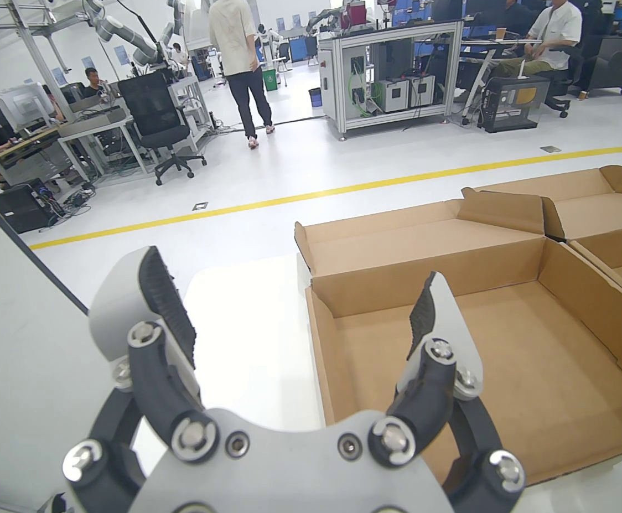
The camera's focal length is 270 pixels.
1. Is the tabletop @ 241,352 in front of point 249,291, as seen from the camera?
Yes
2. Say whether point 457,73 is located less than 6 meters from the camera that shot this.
Yes
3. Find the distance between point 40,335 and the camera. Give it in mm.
406
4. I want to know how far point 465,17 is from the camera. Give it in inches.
95.8
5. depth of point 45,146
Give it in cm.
282.8
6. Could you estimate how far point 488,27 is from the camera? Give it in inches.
94.4
